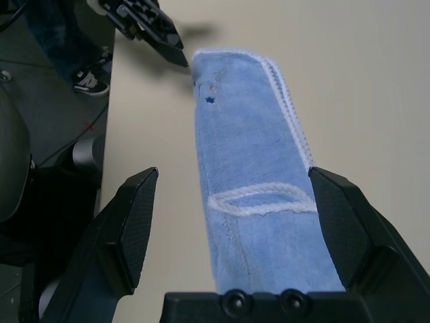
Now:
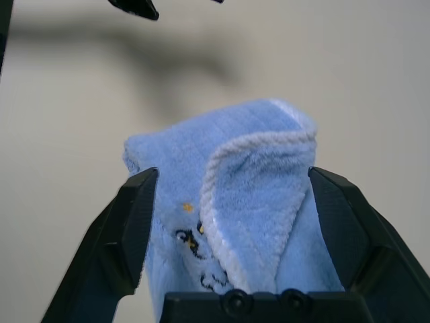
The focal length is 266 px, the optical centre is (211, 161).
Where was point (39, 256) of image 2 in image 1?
[136, 167]
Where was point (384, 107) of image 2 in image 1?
[393, 67]
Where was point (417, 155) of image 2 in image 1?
[414, 104]
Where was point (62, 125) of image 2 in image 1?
[147, 94]
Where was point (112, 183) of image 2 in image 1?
[177, 128]
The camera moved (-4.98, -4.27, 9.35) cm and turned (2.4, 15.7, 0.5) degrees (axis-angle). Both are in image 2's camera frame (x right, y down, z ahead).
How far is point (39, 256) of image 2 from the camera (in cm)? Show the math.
Same point in image 1: (136, 167)
Lens distortion: small
With the camera's turn undone = (136, 167) rotated by (-2.4, -15.7, -0.5) degrees = (48, 181)
Shift in y = 181 - 256 = -75 px
Pixels from centre = 181 - 161 = 20 px
Depth = (focal length * move down - pixels from centre * move ahead) / shift = (266 * (-4.27) - 20 * 9.35) / (-75) = (-1135.82 - 187) / (-75) = -1322.82 / (-75) = 17.6 cm
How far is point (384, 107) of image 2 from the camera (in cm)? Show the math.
Same point in image 1: (393, 67)
Lens distortion: small
With the camera's turn undone = (393, 67) rotated by (-2.4, -15.7, -0.5) degrees = (299, 89)
Shift in x = 299 - 384 = -85 px
Pixels from centre = 299 - 211 = 88 px
Depth = (focal length * move right - pixels from centre * move ahead) / shift = (266 * (-4.98) - 88 * 9.35) / (-85) = (-1324.68 - 822.8) / (-85) = -2147.48 / (-85) = 25.3 cm
